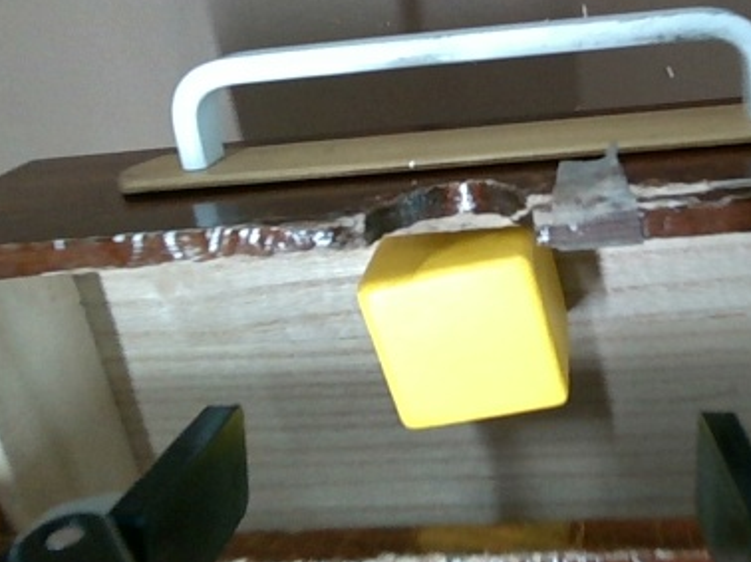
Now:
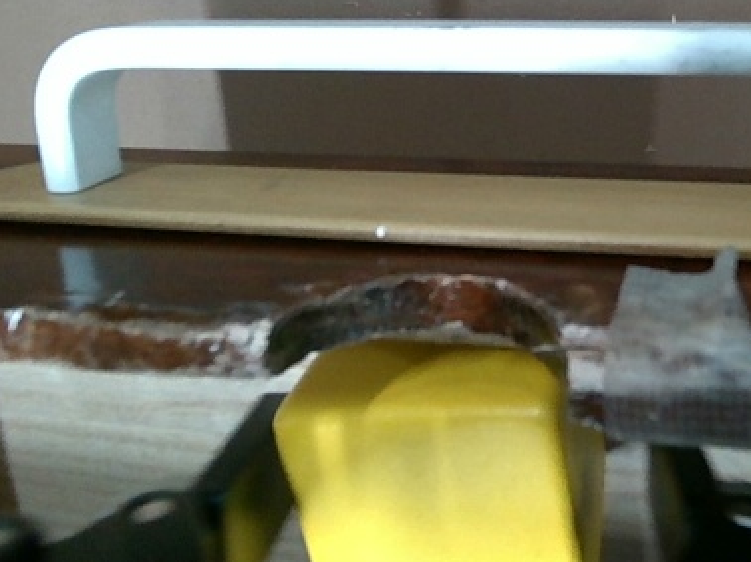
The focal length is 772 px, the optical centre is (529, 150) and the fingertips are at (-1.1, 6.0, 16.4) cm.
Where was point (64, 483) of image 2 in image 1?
[178, 398]
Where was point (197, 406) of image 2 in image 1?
[275, 323]
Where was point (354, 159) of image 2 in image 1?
[374, 131]
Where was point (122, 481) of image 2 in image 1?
[221, 390]
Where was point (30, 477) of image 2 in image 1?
[152, 398]
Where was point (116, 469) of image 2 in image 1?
[216, 381]
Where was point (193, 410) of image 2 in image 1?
[273, 326]
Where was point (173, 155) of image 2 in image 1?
[252, 142]
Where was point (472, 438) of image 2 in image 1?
[480, 276]
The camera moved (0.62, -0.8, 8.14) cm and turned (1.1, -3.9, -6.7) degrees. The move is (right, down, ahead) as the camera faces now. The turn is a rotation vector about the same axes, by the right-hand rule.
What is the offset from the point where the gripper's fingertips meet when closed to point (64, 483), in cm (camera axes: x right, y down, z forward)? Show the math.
In image 1: (178, 398)
Lens distortion: small
Without the rotation = (178, 398) rotated by (-1.1, 3.9, 6.7) degrees = (211, 368)
Parallax in x = 211 - 64 = 147 px
Pixels from centre = 211 - 529 = -318 px
Depth = (focal length × move right - pixels from centre × move ahead) / parallax = (772 × 0.62 - (-318) × 8.14) / 147 = (478.64 - (-2588.52)) / 147 = 3067.16 / 147 = 20.9 cm
Right of the camera ≈ -12.8 cm
Down from the camera ≈ 9.2 cm
Offset = (right, down, depth) - fingertips = (-12.8, 9.2, 20.9) - (-1.1, 6.0, 16.4) = (-11.7, 3.2, 4.5) cm
Would the fingertips close on that exact spot? no
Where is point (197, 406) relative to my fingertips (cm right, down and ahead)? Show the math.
In image 1: (275, 323)
Lens distortion: small
Without the rotation = (275, 323) rotated by (-1.1, 3.9, 6.7) degrees = (312, 308)
Parallax in x = 312 - 197 = 115 px
Pixels from centre = 312 - 529 = -217 px
Depth = (focal length × move right - pixels from centre × move ahead) / parallax = (772 × 0.62 - (-217) × 8.14) / 115 = (478.64 - (-1766.38)) / 115 = 2245.02 / 115 = 19.5 cm
Right of the camera = (x - centre x) × depth / focal length = (197 - 529) × 19.5 / 772 = -8.4 cm
Down from the camera = (y - centre y) × depth / focal length = (406 - 150) × 19.5 / 772 = 6.5 cm
Offset = (right, down, depth) - fingertips = (-8.4, 6.5, 19.5) - (-1.1, 6.0, 16.4) = (-7.3, 0.5, 3.1) cm
Would the fingertips close on that exact spot? no
